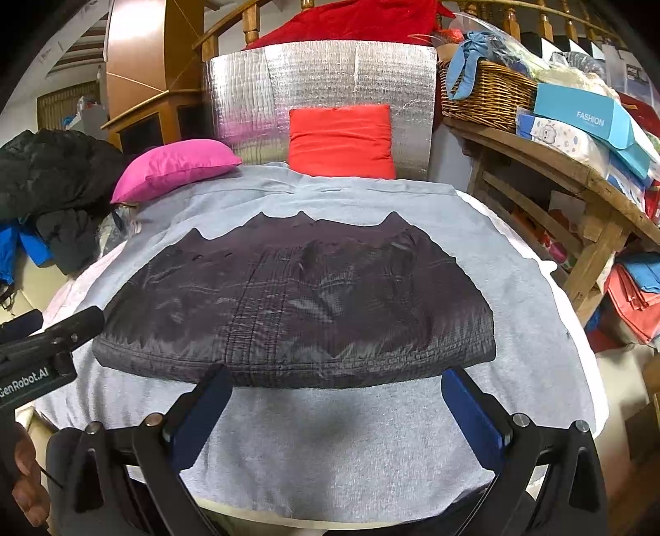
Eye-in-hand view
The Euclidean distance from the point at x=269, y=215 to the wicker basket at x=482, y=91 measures 0.78 m.
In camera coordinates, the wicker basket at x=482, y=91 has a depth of 0.53 m.
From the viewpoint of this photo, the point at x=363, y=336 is 0.26 m away.
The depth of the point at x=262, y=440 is 0.22 m.
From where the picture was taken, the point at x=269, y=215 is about 0.59 m away.
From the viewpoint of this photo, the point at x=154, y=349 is 0.24 m away.
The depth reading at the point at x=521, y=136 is 0.47 m.
